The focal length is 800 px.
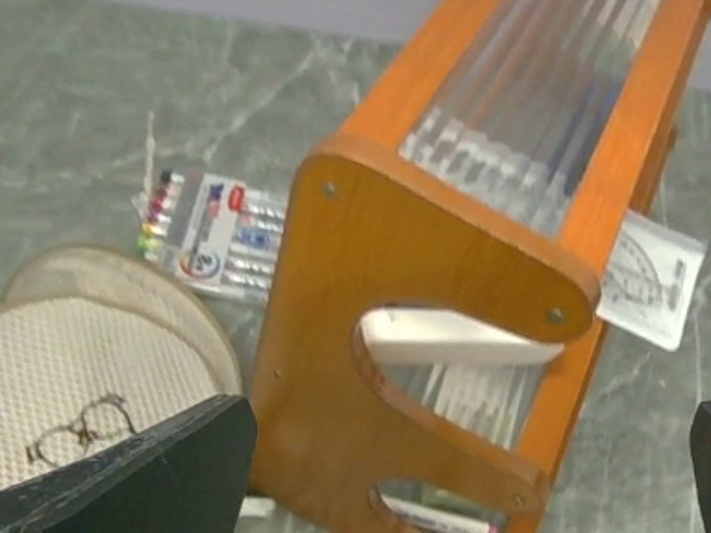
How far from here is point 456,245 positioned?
10.30 inches

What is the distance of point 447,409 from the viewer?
1.270 feet

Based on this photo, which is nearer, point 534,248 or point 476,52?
point 534,248

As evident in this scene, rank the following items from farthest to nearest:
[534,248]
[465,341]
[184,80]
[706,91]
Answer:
1. [706,91]
2. [184,80]
3. [465,341]
4. [534,248]

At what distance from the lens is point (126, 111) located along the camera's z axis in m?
0.655

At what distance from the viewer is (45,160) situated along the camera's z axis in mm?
615

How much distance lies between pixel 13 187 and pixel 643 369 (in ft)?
1.573

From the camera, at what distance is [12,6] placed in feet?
2.269

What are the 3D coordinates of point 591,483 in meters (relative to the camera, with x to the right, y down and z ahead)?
(0.170, 0.157, 0.549)

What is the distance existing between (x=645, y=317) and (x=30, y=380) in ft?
1.087

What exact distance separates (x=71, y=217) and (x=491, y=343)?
1.102ft

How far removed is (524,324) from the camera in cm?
27.3

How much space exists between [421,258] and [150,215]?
0.364 meters

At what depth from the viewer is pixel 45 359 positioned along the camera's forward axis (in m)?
0.459

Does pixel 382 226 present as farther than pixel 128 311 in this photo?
No

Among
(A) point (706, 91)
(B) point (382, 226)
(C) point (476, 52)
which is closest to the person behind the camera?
(B) point (382, 226)

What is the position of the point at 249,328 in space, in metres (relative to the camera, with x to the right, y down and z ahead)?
(-0.069, 0.043, 0.566)

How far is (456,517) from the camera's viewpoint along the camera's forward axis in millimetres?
487

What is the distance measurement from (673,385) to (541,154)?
25.3 cm

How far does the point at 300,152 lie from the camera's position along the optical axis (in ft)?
2.192

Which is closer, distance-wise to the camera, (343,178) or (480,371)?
(343,178)

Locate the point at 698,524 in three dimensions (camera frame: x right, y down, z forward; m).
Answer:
(0.253, 0.191, 0.546)

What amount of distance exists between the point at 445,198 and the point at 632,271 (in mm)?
233
